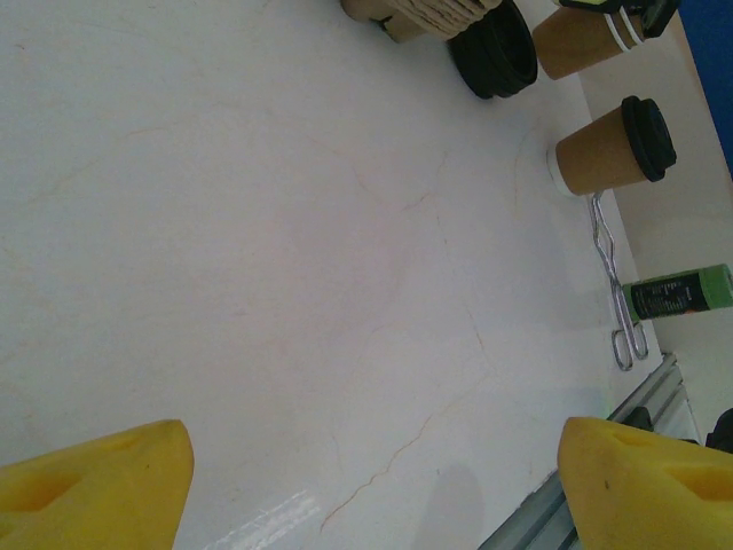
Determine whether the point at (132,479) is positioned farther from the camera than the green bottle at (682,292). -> no
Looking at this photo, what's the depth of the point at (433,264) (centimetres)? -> 30.8 cm
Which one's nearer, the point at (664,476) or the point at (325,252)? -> the point at (664,476)
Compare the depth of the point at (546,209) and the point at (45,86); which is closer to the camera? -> the point at (45,86)
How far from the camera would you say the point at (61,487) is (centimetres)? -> 7.3 cm
